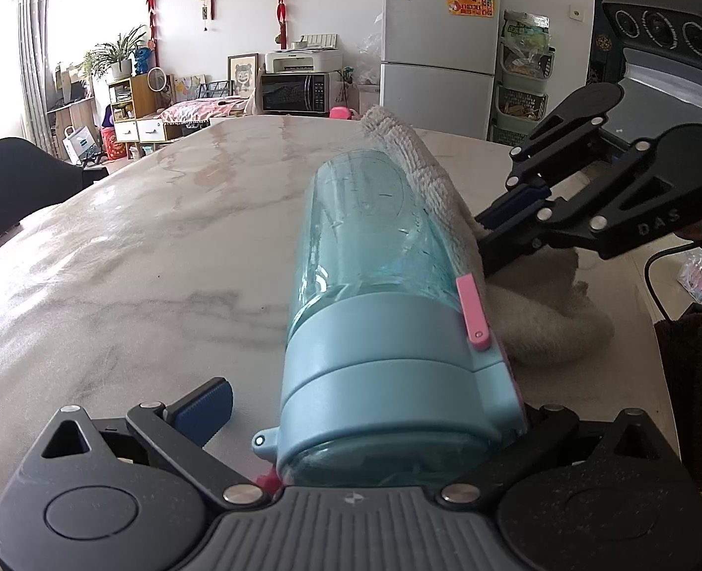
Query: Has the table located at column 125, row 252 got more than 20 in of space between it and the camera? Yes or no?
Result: No.
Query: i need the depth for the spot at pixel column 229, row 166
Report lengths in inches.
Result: 18.4 in or so.
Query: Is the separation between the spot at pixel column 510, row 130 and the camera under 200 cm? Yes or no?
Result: Yes.
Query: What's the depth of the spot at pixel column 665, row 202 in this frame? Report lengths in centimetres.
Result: Close to 10.5 cm.
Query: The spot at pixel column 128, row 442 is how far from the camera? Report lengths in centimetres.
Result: Roughly 8.2 cm from the viewpoint.
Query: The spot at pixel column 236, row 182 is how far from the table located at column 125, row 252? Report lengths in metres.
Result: It comes to 0.168 m.
